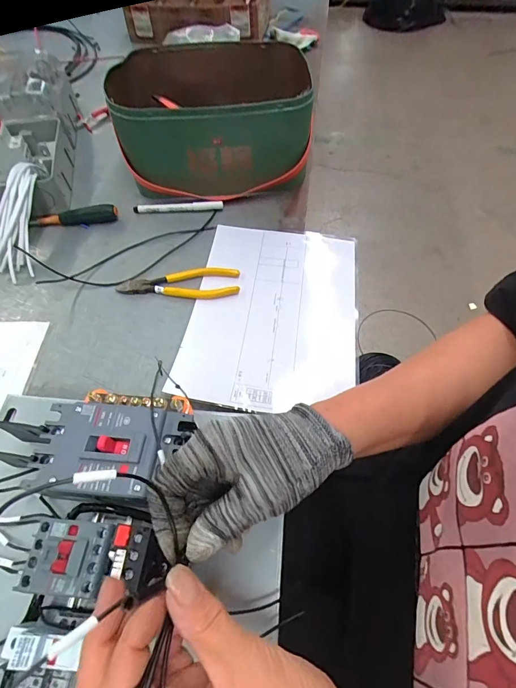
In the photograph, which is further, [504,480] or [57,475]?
[57,475]

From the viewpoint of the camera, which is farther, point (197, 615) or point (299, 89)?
point (299, 89)

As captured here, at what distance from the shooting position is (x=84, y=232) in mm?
549

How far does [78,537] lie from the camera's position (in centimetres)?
25.4

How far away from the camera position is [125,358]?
0.44 metres

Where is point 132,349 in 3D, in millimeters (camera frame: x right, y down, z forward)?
(-154, 7, 445)

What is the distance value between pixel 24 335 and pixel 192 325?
209 mm

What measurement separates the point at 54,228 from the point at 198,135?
10.12 inches

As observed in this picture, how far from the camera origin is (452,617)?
0.651 ft

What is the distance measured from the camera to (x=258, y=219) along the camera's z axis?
1.828 ft

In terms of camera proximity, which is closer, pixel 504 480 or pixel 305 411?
pixel 504 480

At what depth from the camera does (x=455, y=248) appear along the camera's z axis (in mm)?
1390

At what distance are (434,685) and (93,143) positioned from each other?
833mm

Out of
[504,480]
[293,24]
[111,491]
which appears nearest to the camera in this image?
[504,480]

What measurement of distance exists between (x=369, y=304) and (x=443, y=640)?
3.726ft

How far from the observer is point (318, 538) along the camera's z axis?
1.387 feet

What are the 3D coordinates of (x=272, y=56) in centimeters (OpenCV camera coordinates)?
(2.3, -43.8, 55.0)

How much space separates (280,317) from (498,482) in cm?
31.2

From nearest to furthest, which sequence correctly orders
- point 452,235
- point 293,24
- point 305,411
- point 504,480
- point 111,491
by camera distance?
point 504,480, point 305,411, point 111,491, point 293,24, point 452,235

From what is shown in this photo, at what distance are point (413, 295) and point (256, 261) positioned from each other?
939 mm

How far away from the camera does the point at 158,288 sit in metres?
0.48

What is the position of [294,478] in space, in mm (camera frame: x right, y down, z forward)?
(22, 82, 219)

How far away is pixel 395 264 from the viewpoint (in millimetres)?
1327
